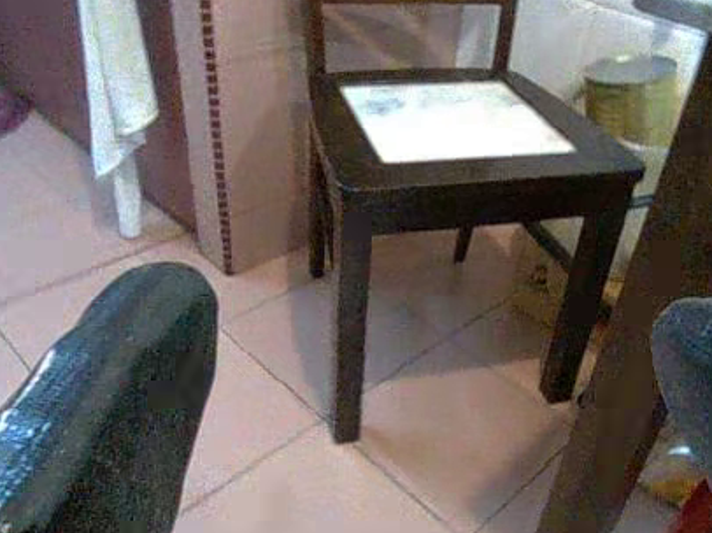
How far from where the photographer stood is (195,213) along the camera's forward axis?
130.3cm

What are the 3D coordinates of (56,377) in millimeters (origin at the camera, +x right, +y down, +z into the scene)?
(-29, 11, 72)

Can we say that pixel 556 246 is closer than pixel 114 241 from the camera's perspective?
Yes

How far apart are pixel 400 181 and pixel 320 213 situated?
1.361ft

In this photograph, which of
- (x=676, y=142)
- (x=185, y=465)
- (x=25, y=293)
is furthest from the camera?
(x=25, y=293)

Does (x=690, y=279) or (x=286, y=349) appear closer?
(x=690, y=279)

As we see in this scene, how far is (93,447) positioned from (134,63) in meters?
1.201

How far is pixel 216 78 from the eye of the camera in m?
1.091

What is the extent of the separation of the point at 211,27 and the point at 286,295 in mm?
457

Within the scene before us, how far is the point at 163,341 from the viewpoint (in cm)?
8.3

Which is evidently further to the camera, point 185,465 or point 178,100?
point 178,100

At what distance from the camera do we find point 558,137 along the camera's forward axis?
36.07 inches

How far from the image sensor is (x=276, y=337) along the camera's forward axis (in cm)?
117.9

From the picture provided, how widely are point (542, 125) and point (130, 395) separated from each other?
932 millimetres

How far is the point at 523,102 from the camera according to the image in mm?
996

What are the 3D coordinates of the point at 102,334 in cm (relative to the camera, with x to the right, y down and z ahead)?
(-2.7, 0.7, 7.9)

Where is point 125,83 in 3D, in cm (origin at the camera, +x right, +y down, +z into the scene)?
(-36.7, -29.5, 117.7)

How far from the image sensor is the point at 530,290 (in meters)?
1.231

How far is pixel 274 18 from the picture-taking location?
1.099 meters

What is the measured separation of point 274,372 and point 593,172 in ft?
1.857

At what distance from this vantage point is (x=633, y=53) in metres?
1.177

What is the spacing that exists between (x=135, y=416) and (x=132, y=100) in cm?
120.4

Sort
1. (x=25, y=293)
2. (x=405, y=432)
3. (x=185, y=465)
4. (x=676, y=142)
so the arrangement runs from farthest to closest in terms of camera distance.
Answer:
1. (x=25, y=293)
2. (x=405, y=432)
3. (x=676, y=142)
4. (x=185, y=465)
